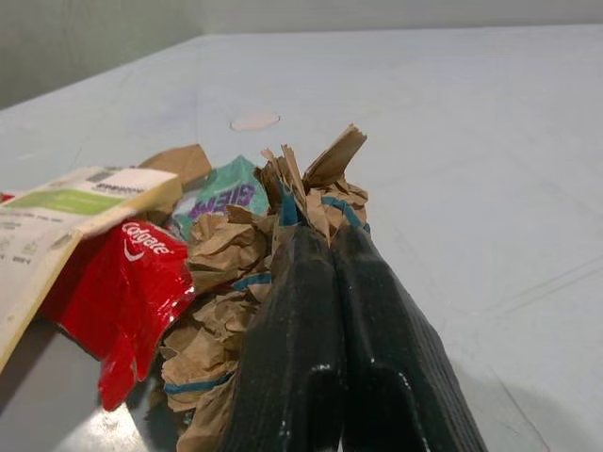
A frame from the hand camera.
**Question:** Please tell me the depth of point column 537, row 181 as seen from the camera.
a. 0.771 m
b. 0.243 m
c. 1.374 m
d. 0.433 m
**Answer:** b

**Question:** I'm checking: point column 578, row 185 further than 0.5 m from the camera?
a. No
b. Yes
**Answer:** a

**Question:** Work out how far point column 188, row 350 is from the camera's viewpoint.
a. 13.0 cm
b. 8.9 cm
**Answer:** a

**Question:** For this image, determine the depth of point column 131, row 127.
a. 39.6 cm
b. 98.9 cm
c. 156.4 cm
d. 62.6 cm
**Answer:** a

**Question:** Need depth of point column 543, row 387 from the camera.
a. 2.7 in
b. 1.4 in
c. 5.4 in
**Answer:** c

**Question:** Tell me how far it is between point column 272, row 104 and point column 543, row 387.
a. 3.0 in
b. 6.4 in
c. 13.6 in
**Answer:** c

